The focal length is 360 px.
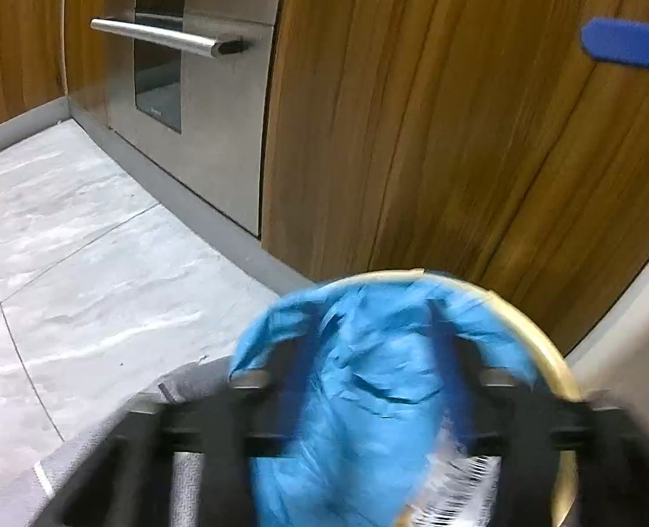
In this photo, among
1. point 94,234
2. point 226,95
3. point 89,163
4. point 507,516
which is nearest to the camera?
point 507,516

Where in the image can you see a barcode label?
(451, 500)

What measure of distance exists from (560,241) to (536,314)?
3.63 inches

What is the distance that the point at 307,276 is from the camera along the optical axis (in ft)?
1.705

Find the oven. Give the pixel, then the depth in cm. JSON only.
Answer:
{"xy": [203, 21], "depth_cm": 38.6}

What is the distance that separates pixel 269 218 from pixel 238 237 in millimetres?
114

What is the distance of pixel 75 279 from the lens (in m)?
0.563

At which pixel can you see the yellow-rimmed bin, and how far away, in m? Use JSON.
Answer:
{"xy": [544, 356], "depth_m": 0.252}

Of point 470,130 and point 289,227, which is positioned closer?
point 470,130

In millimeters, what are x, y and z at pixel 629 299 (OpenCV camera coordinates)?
(269, 42, 231)

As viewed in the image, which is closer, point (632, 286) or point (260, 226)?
point (632, 286)

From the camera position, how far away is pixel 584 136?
0.691 feet

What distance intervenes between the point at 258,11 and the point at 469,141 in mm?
283

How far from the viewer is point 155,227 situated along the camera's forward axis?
69.6 centimetres

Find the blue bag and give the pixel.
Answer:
(376, 437)

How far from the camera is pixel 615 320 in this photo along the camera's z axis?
241 millimetres

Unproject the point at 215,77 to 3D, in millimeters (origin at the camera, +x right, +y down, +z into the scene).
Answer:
(-159, -249, 426)

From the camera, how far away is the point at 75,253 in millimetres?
607

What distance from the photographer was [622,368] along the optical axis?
189mm

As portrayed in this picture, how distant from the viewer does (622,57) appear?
0.076m

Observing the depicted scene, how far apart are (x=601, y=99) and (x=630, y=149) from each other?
47mm
